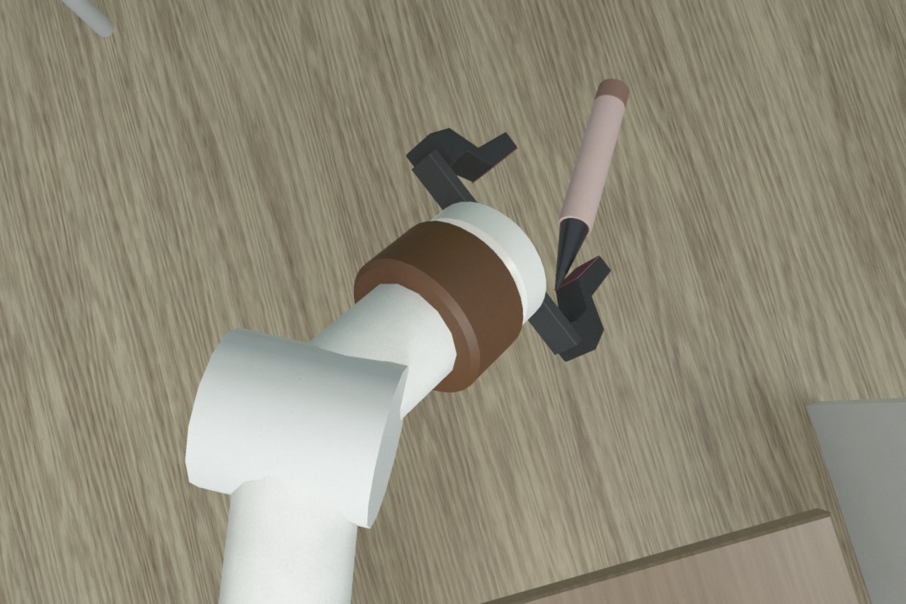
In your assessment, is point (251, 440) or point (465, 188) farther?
point (465, 188)

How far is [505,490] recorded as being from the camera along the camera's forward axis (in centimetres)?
130.4

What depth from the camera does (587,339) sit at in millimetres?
473

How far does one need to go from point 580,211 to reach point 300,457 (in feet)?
0.71

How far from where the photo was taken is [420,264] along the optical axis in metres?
0.41

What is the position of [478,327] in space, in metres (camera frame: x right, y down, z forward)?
(0.011, 0.011, 0.412)

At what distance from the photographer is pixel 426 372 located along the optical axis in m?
0.41

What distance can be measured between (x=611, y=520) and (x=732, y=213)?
0.45 meters

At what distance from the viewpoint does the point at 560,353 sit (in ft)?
1.61

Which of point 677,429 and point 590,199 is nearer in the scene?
point 590,199

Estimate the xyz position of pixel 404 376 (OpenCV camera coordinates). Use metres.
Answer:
(-0.020, 0.030, 0.387)

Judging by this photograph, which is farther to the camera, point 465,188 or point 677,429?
point 677,429

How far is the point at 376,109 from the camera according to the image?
1375mm

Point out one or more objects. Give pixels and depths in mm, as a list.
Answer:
- marker (589,172): 516 mm

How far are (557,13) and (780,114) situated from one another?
345 mm

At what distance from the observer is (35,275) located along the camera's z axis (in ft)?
4.50

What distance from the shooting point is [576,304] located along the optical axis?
48.6cm

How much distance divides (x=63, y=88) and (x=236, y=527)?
121.2 centimetres
